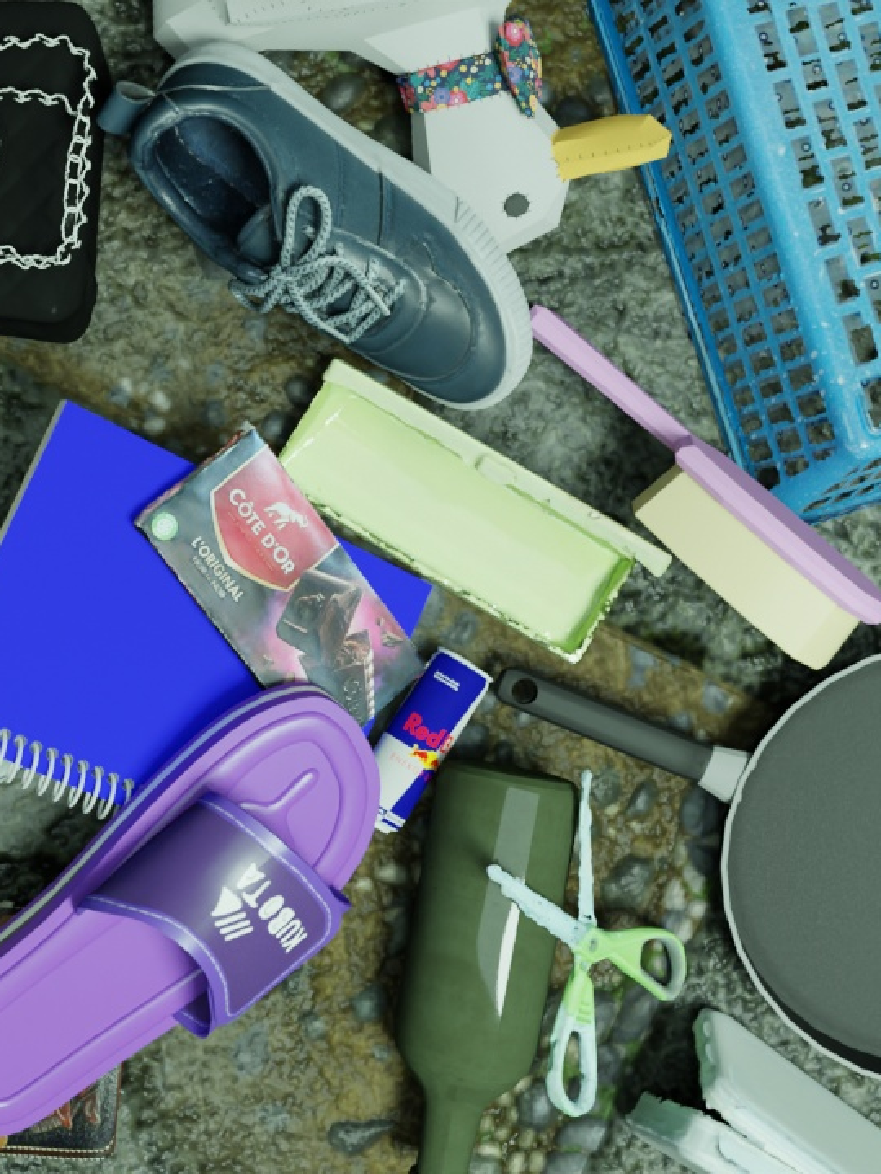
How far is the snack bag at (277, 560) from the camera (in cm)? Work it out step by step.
Edges: (191, 470), (379, 713)
Actual size across the view ≈ 14.7 cm
Size in the image = sqrt((379 - 191)^2 + (713 - 470)^2) = 307 px
Focal length ≈ 1500 px
Depth = focal length * actual size / size in the image = 1500 * 14.7 / 307 = 71.8 cm
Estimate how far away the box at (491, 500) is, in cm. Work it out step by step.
Edges: (299, 421), (610, 606)
Actual size across the view ≈ 18.0 cm
Size in the image = sqrt((610 - 299)^2 + (606 - 421)^2) = 362 px
Depth = focal length * actual size / size in the image = 1500 * 18.0 / 362 = 74.6 cm
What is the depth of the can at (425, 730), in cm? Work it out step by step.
Edges: (478, 667), (376, 829)
Actual size across the view ≈ 9.6 cm
Size in the image = sqrt((478 - 376)^2 + (829 - 667)^2) = 191 px
Depth = focal length * actual size / size in the image = 1500 * 9.6 / 191 = 75.4 cm
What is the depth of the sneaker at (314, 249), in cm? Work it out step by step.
Edges: (116, 85), (525, 373)
Actual size across the view ≈ 23.7 cm
Size in the image = sqrt((525 - 116)^2 + (373 - 85)^2) = 500 px
Depth = focal length * actual size / size in the image = 1500 * 23.7 / 500 = 71.1 cm
